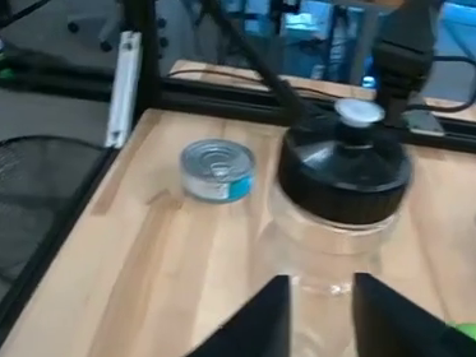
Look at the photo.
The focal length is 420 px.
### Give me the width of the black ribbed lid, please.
Probably around 0.060 m.

